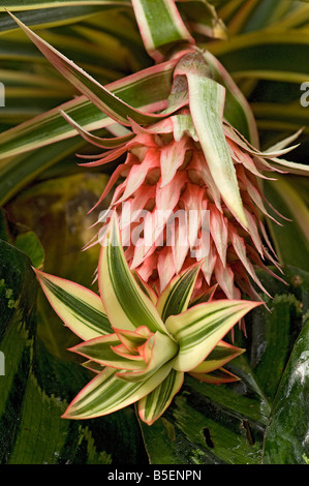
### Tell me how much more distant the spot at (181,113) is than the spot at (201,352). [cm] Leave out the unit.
7.7

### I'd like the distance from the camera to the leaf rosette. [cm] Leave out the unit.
50.8

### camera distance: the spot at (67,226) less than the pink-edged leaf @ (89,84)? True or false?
False.

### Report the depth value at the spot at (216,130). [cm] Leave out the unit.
53.2

